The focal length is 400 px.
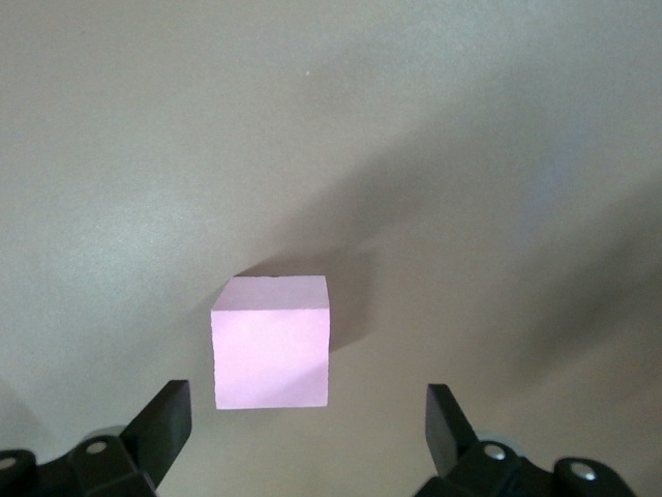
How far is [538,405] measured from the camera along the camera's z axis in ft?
1.004

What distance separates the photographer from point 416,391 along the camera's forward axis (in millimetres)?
296

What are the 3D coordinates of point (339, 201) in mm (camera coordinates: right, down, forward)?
(4, -33, 259)

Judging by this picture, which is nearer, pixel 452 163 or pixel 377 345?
pixel 452 163

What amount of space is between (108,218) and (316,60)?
0.162 metres

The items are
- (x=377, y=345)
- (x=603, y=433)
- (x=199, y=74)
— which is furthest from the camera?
(x=603, y=433)

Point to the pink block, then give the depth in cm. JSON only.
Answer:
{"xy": [271, 342], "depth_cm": 21.6}

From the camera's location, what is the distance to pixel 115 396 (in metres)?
0.282

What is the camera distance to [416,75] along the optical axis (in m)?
0.243

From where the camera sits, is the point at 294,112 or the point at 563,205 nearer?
the point at 294,112

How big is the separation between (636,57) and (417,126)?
14.4cm

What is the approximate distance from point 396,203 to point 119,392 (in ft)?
0.767

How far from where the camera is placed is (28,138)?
0.237 meters

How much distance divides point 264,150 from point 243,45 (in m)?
0.061

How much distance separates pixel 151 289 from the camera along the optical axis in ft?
0.868

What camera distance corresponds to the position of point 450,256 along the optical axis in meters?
0.273

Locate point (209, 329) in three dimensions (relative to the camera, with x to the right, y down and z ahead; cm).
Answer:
(-8.5, 5.3, 27.4)

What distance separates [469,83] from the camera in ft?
0.809
